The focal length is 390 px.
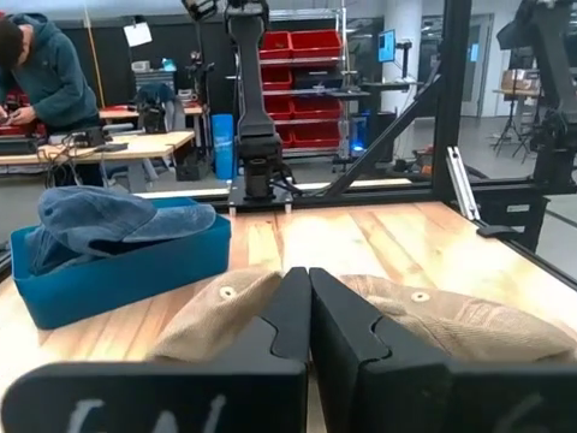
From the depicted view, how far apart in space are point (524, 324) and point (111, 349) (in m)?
0.365

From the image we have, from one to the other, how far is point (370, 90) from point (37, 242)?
4.149 metres

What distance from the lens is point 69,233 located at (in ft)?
1.322

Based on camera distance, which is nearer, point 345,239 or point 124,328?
point 124,328

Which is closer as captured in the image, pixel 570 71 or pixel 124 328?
pixel 124 328

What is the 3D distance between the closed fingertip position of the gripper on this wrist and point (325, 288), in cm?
2.0

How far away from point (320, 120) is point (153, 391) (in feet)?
15.513

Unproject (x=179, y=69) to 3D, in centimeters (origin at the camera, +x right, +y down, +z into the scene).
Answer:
(-139.8, -188.8, 494.7)

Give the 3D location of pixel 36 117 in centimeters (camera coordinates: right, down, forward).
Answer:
(-157.7, -62.1, 236.5)

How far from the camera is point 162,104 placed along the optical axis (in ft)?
9.770

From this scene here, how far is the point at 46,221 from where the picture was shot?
0.416 m

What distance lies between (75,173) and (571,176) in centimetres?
220.0

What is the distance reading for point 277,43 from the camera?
4646mm

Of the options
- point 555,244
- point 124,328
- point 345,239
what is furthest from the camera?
point 555,244

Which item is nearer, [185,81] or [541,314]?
[541,314]

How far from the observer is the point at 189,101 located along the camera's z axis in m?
4.828

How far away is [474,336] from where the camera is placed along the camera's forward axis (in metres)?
0.156

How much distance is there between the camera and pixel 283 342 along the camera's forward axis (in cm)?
6.4

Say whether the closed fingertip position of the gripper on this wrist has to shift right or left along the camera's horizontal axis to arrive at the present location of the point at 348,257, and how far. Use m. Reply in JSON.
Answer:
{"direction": "right", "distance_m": 0.080}

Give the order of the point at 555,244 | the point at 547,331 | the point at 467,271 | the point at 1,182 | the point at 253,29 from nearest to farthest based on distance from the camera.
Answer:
the point at 547,331 → the point at 467,271 → the point at 253,29 → the point at 555,244 → the point at 1,182

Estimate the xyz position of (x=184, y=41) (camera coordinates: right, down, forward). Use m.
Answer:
(-1.317, -2.210, 4.874)

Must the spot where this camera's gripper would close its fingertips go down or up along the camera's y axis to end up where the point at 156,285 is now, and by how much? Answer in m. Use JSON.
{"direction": "down", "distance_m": 0.065}

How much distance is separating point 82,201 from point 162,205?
0.697 ft

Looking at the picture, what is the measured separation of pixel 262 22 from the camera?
764 mm

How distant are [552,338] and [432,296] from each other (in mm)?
49

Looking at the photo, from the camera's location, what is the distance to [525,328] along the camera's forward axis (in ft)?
0.532

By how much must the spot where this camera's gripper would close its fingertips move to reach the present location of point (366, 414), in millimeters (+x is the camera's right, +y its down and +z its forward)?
(6, 10, -50)
